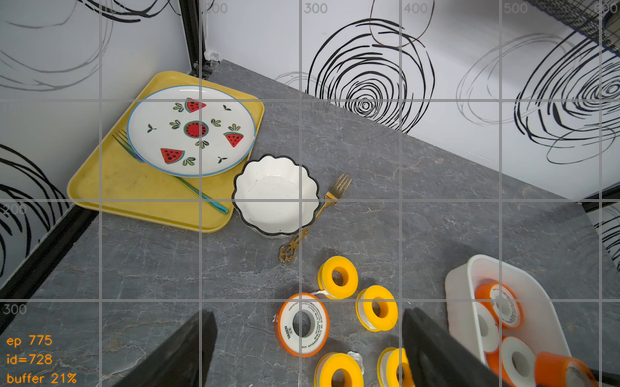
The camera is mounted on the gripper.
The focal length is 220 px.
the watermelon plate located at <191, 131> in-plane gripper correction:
left: 8.4 inches; up: 0.3 inches
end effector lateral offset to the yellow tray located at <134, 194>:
left: 10.3 inches
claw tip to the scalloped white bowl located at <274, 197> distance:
11.6 inches
